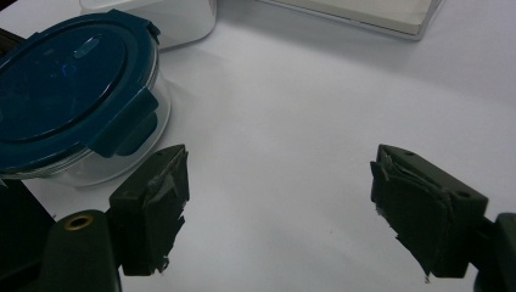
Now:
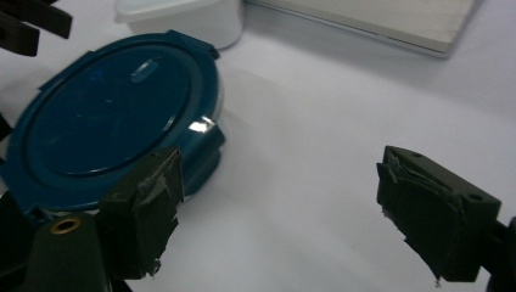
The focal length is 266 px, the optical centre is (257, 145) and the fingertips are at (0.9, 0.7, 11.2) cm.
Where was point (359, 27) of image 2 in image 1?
[332, 12]
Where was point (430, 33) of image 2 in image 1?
[400, 16]
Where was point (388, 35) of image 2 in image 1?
[361, 20]
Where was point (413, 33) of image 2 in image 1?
[384, 17]
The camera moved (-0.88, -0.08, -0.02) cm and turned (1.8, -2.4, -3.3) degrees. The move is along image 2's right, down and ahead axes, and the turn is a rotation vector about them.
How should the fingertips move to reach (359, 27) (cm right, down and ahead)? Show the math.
Match in image 1: (332, 12)
Lens distortion: small
Without the rotation = (332, 12) rotated by (-1.8, 2.4, 3.3) degrees = (350, 25)
Shift in x = 350 - 359 = -9 px, too small to triangulate
Estimated depth ≈ 26.0 cm
Right of the camera ≈ 10.1 cm
Down from the camera ≈ -11.7 cm
Offset = (right, down, depth) - fingertips = (10.1, -11.7, 26.0) - (0.9, 0.7, 11.2) = (9.2, -12.4, 14.8) cm
Would closing now pinch that exact spot? no
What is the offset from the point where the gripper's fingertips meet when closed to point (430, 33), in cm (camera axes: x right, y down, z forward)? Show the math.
Match in image 1: (400, 16)
Lens distortion: small
Without the rotation = (400, 16) rotated by (-1.8, 2.4, 3.3) degrees = (420, 32)
Shift in x = 420 - 430 = -10 px
Pixels from centre = 420 - 257 = 163 px
Depth = (focal length · move right - pixels from centre · move ahead) / shift = (266 · (-0.88) - 163 · (-0.02)) / (-10) = (-234.08 - (-3.26)) / (-10) = -230.82 / (-10) = 23.1 cm
Right of the camera ≈ 15.2 cm
Down from the camera ≈ -9.9 cm
Offset = (right, down, depth) - fingertips = (15.2, -9.9, 23.1) - (0.9, 0.7, 11.2) = (14.3, -10.6, 11.9) cm
Would closing now pinch that exact spot? no
